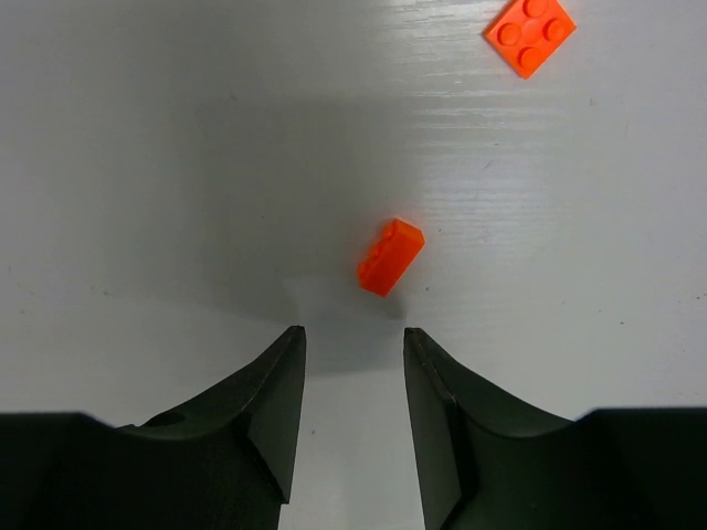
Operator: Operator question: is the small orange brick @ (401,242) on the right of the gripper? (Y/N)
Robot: Y
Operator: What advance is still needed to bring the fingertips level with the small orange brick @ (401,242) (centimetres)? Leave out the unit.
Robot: 1.2
